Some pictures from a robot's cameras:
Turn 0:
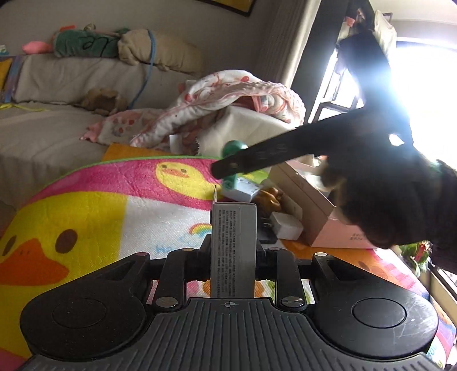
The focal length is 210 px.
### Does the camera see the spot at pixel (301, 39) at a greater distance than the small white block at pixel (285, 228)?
yep

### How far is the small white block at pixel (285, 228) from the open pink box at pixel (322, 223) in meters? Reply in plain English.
Measured in 3D, the distance from the small white block at pixel (285, 228) to the open pink box at pixel (322, 223) is 0.052 m.

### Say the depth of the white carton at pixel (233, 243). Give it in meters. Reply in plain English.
The depth of the white carton at pixel (233, 243) is 0.095 m.

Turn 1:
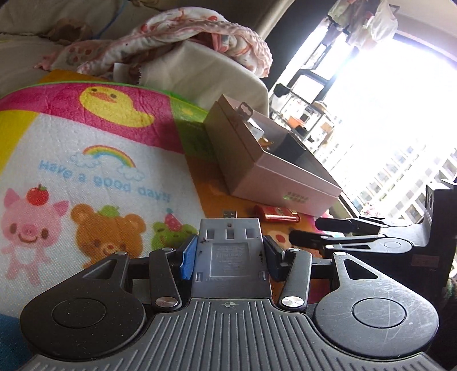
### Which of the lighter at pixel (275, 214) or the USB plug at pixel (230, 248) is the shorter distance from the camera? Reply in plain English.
Between the lighter at pixel (275, 214) and the USB plug at pixel (230, 248), the one closer to the camera is the USB plug.

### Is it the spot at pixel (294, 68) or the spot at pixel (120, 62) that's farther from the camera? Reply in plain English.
Of the spot at pixel (294, 68) and the spot at pixel (120, 62), the camera is farther from the spot at pixel (294, 68).

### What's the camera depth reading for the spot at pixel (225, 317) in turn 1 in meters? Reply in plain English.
Along the camera's viewing axis, the spot at pixel (225, 317) in turn 1 is 0.056 m out.

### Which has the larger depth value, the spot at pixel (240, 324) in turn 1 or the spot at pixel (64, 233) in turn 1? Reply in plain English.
Comparing the spot at pixel (64, 233) in turn 1 and the spot at pixel (240, 324) in turn 1, the more distant object is the spot at pixel (64, 233) in turn 1.

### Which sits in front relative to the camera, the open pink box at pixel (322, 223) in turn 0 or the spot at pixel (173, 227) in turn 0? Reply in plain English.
The nearer to the camera, of the open pink box at pixel (322, 223) in turn 0 and the spot at pixel (173, 227) in turn 0, is the spot at pixel (173, 227) in turn 0.

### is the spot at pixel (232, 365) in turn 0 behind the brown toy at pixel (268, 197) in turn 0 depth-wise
nope

